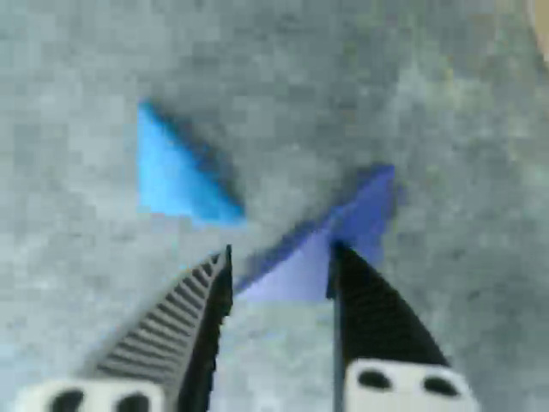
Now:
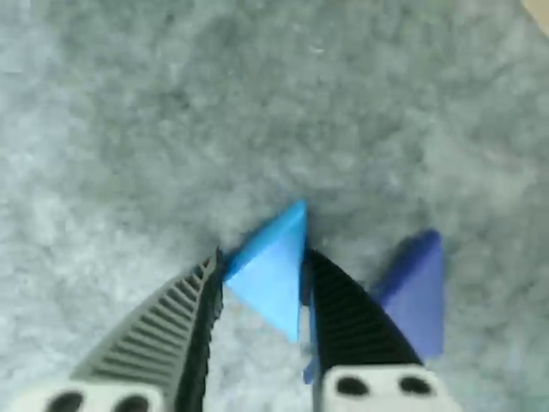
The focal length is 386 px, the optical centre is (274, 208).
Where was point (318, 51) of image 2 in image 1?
out of view
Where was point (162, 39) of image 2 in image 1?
out of view
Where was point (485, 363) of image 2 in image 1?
hidden
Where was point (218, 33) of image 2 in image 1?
out of view
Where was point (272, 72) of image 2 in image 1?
out of view
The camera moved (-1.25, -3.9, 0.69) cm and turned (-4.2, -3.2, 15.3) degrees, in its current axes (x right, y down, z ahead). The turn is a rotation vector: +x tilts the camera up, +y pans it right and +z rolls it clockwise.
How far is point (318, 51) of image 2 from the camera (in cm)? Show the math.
In image 1: out of view, so can't triangulate
Depth ≈ 9.3 cm
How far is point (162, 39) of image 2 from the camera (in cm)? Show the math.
In image 1: out of view, so can't triangulate
Depth ≈ 9.3 cm
